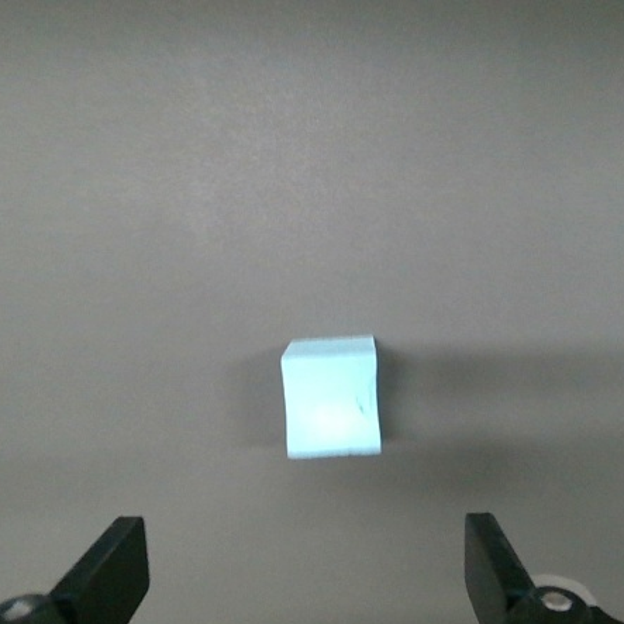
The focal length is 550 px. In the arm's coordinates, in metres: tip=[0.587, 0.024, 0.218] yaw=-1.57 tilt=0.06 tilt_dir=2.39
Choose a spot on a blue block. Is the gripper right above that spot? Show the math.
Blue block: at (327, 372)
Where the gripper would land: (336, 412)
Error right in the picture ≈ -0.005 m
Error up in the picture ≈ 0.025 m
Picture right, in the arm's axes = (cos(yaw), sin(yaw)) = (cos(-1.57), sin(-1.57)) = (0.001, -1.000)
Picture up, in the arm's axes = (-sin(yaw), cos(yaw)) = (1.000, 0.001)
Move = error right × picture right + error up × picture up = -0.005 × (0.001, -1.000) + 0.025 × (1.000, 0.001) = (0.025, 0.005) m
New position = tip + move = (0.587, 0.024) + (0.025, 0.005) = (0.612, 0.029) m
Length of the move = √(0.025² + 0.005²) = 0.025 m
Lined up (within 0.02 m)? 0.025 ≥ 0.02, so no
